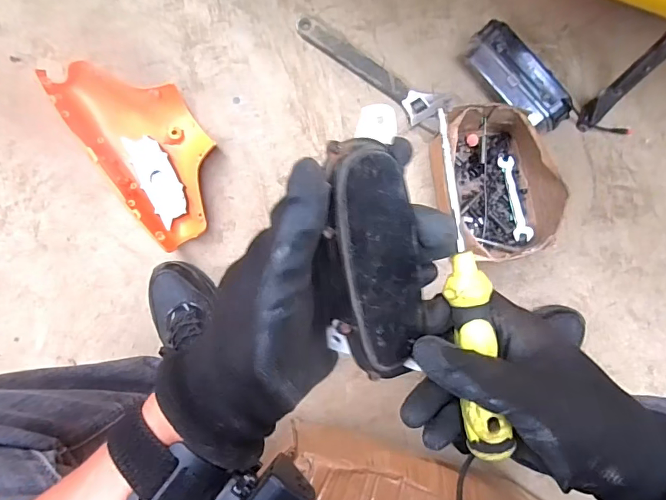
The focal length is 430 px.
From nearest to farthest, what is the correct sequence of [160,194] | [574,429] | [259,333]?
1. [259,333]
2. [574,429]
3. [160,194]

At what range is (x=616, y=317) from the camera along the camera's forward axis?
0.680m

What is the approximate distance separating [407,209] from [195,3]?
2.124ft

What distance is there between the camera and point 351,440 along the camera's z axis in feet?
1.857

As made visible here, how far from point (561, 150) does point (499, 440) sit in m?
0.593

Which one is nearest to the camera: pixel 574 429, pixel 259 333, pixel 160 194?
pixel 259 333

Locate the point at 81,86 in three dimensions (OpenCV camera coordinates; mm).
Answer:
(-357, -231, 608)

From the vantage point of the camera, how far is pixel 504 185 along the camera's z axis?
672 millimetres

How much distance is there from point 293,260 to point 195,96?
58.6 cm

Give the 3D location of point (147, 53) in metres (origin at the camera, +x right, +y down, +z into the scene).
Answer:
(-0.292, -0.309, 0.675)

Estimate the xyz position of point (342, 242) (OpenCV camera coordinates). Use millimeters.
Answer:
(5, -4, 210)

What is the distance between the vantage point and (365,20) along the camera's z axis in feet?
2.283

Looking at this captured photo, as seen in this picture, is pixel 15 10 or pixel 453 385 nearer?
pixel 453 385

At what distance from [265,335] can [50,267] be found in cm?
63.4

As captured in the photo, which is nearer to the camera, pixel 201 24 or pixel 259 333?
pixel 259 333

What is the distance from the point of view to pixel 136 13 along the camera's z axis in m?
0.680

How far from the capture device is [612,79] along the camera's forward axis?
0.685m

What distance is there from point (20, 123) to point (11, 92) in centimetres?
4.9

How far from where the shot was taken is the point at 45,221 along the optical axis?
2.205 ft

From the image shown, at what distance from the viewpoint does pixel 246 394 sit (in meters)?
0.195

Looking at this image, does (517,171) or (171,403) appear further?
(517,171)

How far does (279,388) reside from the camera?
20.5cm

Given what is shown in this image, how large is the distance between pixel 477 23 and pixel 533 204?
1.013ft
